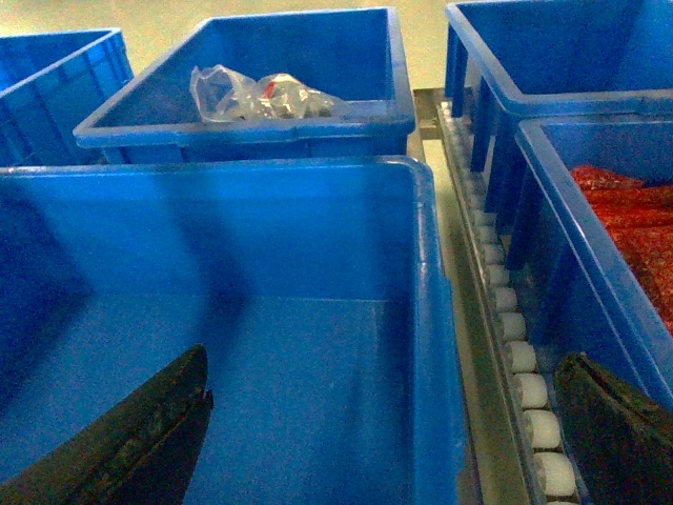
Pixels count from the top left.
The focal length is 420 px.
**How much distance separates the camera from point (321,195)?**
About 35.5 centimetres from the camera.

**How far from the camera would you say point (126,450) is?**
The camera is 7.0 centimetres from point (126,450).

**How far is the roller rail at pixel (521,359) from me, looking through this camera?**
Looks like 40.5 centimetres.

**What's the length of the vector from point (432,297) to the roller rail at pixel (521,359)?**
22.8 centimetres or so.

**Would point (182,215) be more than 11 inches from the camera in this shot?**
Yes.

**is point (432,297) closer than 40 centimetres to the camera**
Yes.

